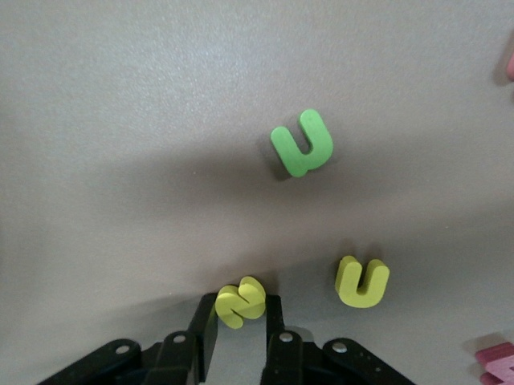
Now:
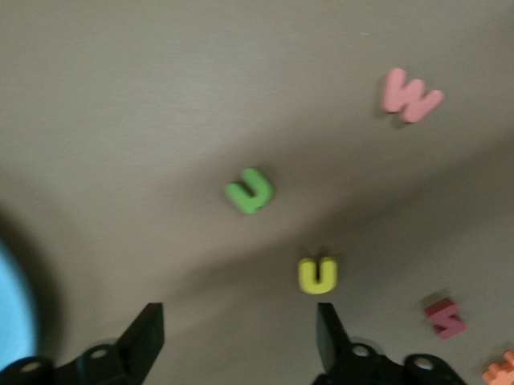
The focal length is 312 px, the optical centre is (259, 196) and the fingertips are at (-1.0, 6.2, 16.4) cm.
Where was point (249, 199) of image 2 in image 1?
[299, 155]
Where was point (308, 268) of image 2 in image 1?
[352, 270]
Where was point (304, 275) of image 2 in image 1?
[345, 279]
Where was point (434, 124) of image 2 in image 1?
out of view
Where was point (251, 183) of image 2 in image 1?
[309, 132]
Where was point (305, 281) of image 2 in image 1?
[344, 288]
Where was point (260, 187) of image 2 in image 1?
[318, 141]
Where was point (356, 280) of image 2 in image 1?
[405, 298]
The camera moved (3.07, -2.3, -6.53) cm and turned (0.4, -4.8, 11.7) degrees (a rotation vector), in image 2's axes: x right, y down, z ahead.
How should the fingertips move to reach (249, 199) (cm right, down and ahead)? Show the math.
In image 1: (299, 155)
Lens distortion: small
Corrected for the turn = (299, 155) rotated by (-0.4, 4.8, -11.7) degrees = (317, 147)
Disparity in x = 317 − 249 = 68 px
Pixels from centre = 317 − 259 = 58 px
Depth = (focal length × move right − pixels from centre × move ahead) / disparity = (312 × 3.07 − 58 × (-6.53)) / 68 = (957.84 − (-378.74)) / 68 = 1336.58 / 68 = 19.7 cm
Right of the camera = (x − centre x) × depth / focal length = (249 − 259) × 19.7 / 312 = -0.6 cm
Down from the camera = (y − centre y) × depth / focal length = (199 − 196) × 19.7 / 312 = 0.2 cm
Offset = (right, down, depth) − fingertips = (-0.6, 0.2, 19.7) − (-1.0, 6.2, 16.4) = (0.4, -6.0, 3.3) cm
Is that point where the fingertips would close? no
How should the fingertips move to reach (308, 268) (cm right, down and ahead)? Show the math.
In image 1: (352, 270)
Lens distortion: small
Corrected for the turn = (352, 270) rotated by (-0.4, 4.8, -11.7) degrees = (395, 251)
Disparity in x = 395 − 308 = 87 px
Pixels from centre = 395 − 259 = 136 px
Depth = (focal length × move right − pixels from centre × move ahead) / disparity = (312 × 3.07 − 136 × (-6.53)) / 87 = (957.84 − (-888.08)) / 87 = 1845.92 / 87 = 21.2 cm
Right of the camera = (x − centre x) × depth / focal length = (308 − 259) × 21.2 / 312 = 3.3 cm
Down from the camera = (y − centre y) × depth / focal length = (268 − 196) × 21.2 / 312 = 4.9 cm
Offset = (right, down, depth) − fingertips = (3.3, 4.9, 21.2) − (-1.0, 6.2, 16.4) = (4.3, -1.3, 4.8) cm
Is that point where the fingertips would close? no
